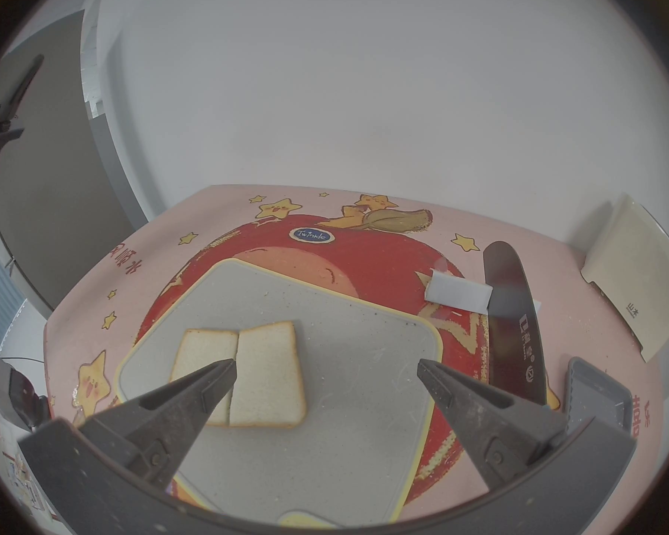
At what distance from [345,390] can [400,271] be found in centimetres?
13.4

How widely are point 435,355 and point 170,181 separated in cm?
88.1

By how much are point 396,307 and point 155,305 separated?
0.860 ft

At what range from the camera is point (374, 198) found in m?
0.340

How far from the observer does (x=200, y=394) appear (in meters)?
0.061

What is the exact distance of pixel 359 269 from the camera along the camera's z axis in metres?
0.206

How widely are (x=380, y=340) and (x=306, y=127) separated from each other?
37.7cm

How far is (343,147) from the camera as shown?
12.62 inches

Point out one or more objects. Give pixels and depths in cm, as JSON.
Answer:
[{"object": "small white card", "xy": [458, 291], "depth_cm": 16.3}]

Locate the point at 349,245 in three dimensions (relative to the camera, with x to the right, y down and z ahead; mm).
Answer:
(18, -27, 237)

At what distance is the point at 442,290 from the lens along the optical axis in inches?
6.58

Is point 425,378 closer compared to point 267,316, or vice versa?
point 425,378

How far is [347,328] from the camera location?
0.501 feet

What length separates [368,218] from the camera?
0.288 meters

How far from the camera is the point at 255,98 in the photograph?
0.985 ft

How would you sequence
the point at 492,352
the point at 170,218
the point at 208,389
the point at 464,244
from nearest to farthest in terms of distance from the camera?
the point at 208,389 → the point at 492,352 → the point at 464,244 → the point at 170,218

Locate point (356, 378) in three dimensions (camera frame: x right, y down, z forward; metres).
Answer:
(0.016, 0.077, 0.123)

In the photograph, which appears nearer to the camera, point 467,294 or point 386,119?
point 467,294
